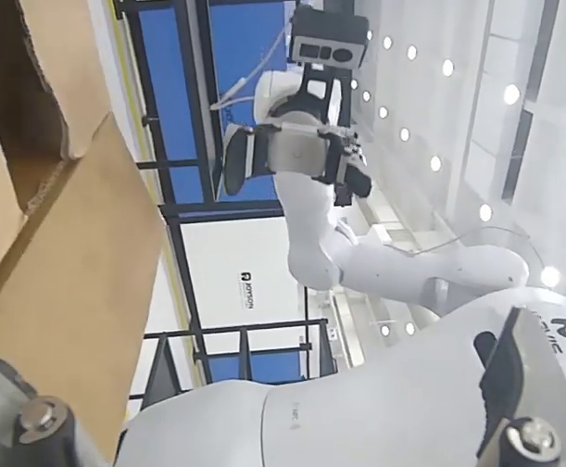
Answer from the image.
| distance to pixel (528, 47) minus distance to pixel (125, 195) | 4.55 m |
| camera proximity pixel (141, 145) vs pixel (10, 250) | Pixel (10, 250) |
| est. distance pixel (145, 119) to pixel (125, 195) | 3.08 m |
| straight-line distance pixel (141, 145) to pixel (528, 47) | 4.23 m |
